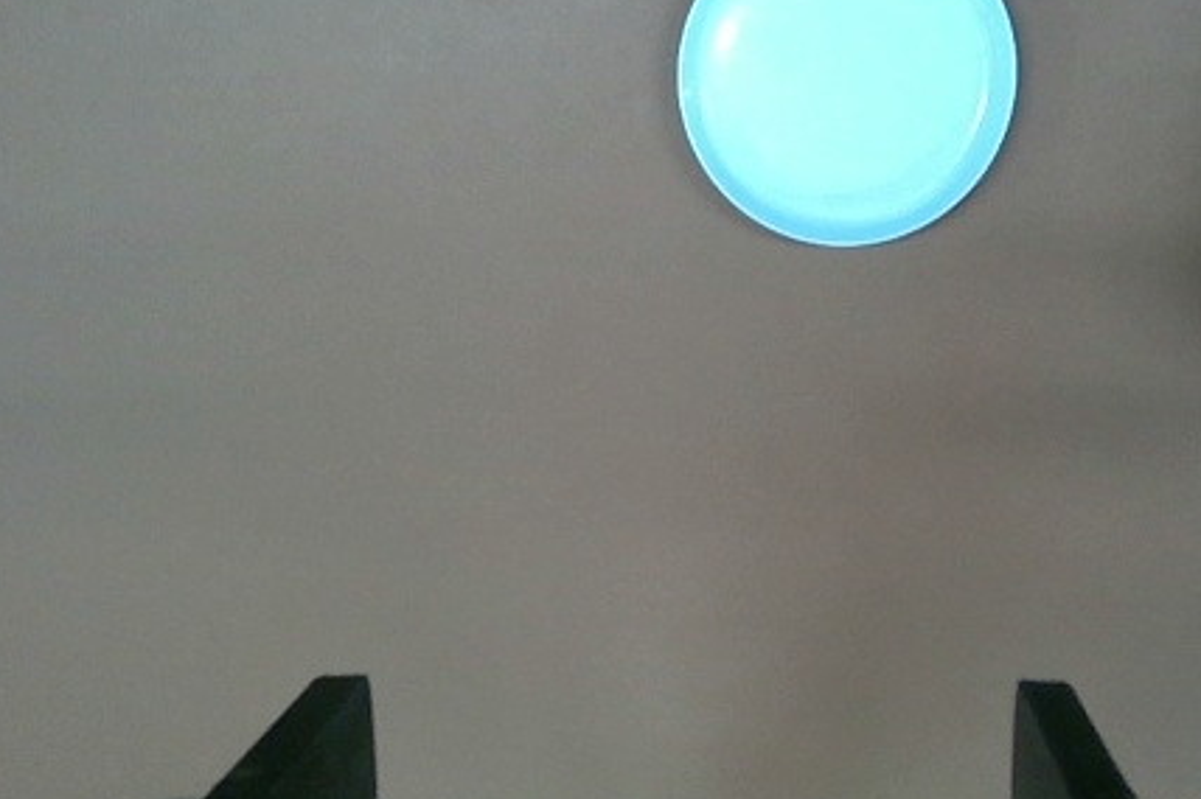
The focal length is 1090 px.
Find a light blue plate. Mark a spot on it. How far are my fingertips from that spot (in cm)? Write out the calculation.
Where the fingertips would meet: pixel (692, 742), depth ≈ 16.4 cm
Light blue plate: pixel (848, 68), depth ≈ 60.4 cm
Forward = object depth - fingertip depth = 60.4 - 16.4 = 44.0 cm
Right of the fingertips ≈ 5.9 cm
Down from the fingertips ≈ -20.8 cm
Total distance = √(forward² + right² + down²) = √(44.0² + 5.9² + (-20.8)²) = 49.0 cm
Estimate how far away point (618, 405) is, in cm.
66.0
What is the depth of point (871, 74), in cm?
60.5
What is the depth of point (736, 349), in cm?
65.0
